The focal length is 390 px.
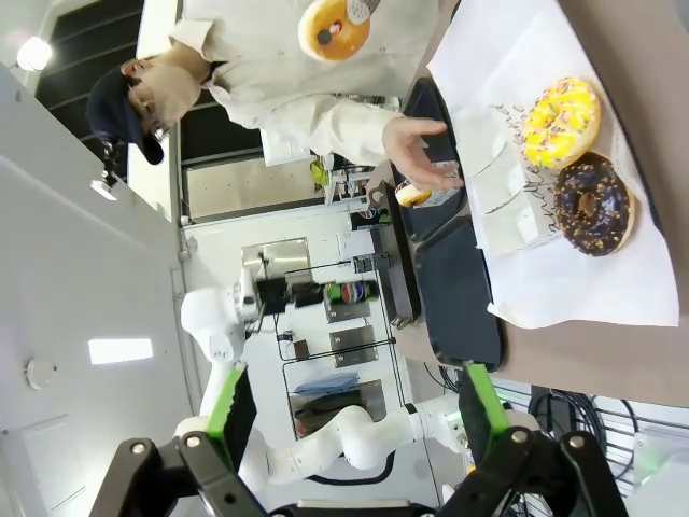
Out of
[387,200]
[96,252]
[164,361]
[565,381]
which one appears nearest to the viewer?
[565,381]

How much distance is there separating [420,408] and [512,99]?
0.902m

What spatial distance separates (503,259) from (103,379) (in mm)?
2237

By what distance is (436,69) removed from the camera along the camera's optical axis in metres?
0.542

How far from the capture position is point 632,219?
0.257 m

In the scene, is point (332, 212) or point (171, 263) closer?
point (171, 263)

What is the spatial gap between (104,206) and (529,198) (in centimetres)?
263.1

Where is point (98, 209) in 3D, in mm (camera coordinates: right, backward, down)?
(-1601, -2161, -367)

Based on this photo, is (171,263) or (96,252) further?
(171,263)

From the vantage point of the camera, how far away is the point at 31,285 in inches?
56.50

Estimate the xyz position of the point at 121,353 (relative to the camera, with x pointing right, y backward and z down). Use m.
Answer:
(-1.424, -2.152, 0.557)

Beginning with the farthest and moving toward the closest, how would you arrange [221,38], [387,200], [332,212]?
1. [332,212]
2. [387,200]
3. [221,38]

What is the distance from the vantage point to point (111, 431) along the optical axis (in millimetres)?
1807

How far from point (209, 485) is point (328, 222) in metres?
3.779

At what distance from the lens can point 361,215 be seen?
1.075 m

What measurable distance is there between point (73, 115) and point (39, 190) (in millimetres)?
1848

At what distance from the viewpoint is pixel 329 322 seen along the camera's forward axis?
142.85 inches

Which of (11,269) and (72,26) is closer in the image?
(11,269)

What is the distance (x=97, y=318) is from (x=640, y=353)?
244.7 centimetres

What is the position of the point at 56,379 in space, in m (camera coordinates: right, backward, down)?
(-1.404, -1.468, 0.552)

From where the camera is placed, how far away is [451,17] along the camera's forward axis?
49.4cm

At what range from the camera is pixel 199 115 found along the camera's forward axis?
3.793 metres

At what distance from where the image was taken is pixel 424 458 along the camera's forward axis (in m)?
3.269
